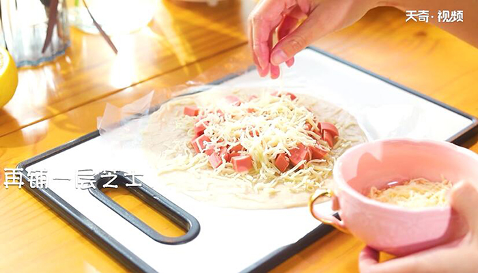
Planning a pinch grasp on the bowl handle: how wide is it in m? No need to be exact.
0.02 metres.
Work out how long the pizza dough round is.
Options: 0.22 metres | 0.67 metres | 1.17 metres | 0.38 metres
0.22 metres
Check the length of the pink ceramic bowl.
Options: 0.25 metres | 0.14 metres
0.14 metres
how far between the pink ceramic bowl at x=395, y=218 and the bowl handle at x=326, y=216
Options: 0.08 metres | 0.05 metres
0.08 metres
